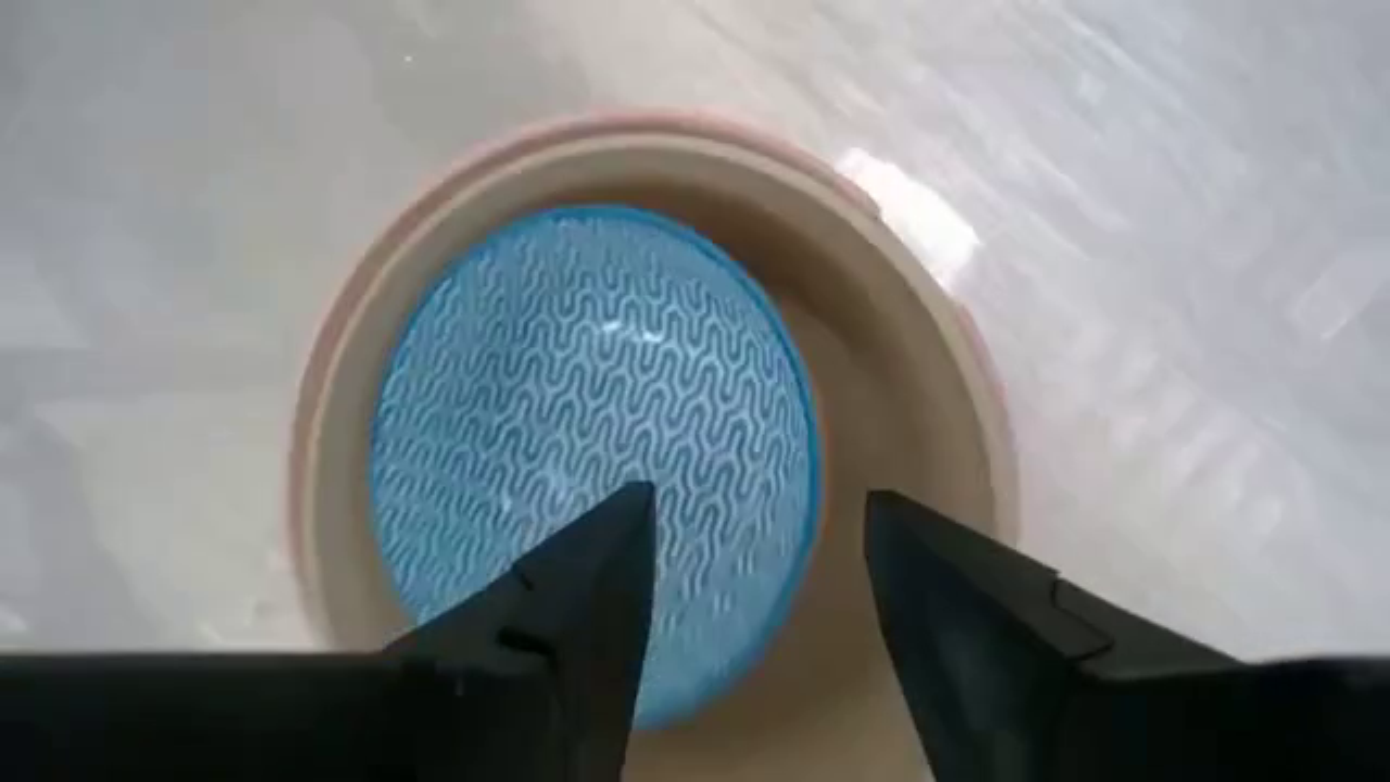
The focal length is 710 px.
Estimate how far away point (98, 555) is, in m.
0.375
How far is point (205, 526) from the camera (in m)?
0.354
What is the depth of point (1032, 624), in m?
0.064
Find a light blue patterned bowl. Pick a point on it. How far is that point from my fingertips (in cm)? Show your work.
Where the fingertips would meet: at (766, 514), depth ≈ 10.9 cm
Light blue patterned bowl: at (563, 413), depth ≈ 18.1 cm
Forward = object depth − fingertip depth = 18.1 − 10.9 = 7.2 cm
Right of the fingertips ≈ -4.5 cm
Down from the fingertips ≈ -1.3 cm
Distance = √(forward² + right² + down²) = √(7.2² + (-4.5)² + (-1.3)²) = 8.6 cm
